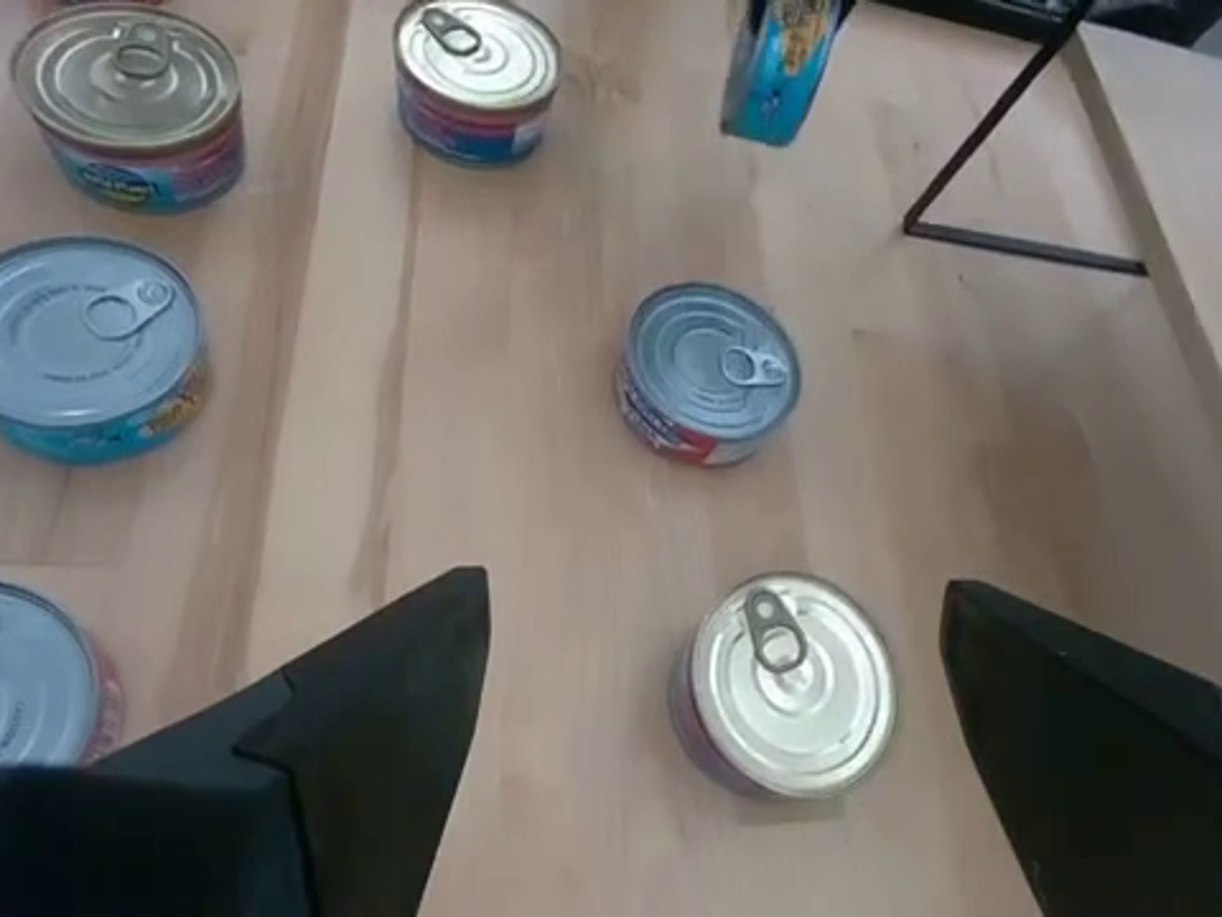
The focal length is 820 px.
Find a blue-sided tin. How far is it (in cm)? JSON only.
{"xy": [477, 52], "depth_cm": 41.3}
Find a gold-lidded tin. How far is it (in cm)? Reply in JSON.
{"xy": [126, 80], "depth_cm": 34.4}
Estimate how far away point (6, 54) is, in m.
0.386
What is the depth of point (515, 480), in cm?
36.1
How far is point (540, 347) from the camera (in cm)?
39.5
